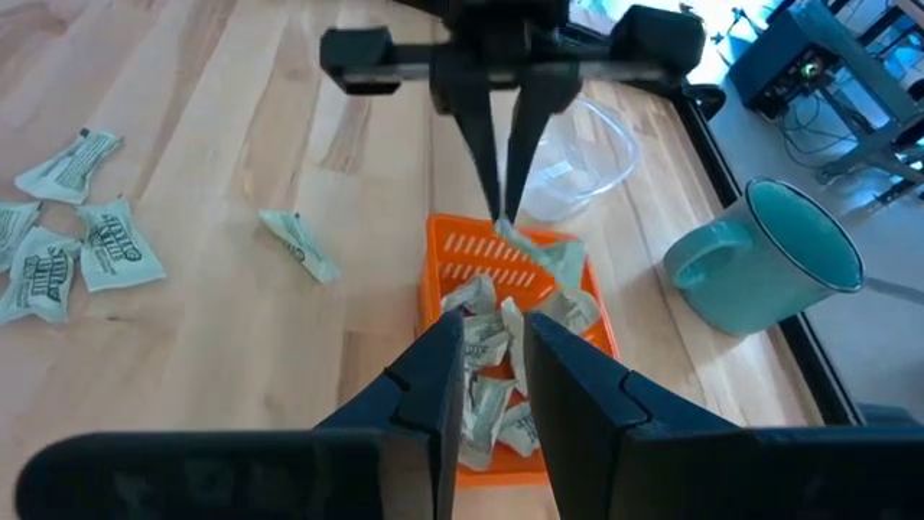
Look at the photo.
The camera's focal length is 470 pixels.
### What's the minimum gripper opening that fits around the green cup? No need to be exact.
94 mm

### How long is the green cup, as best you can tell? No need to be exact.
137 mm

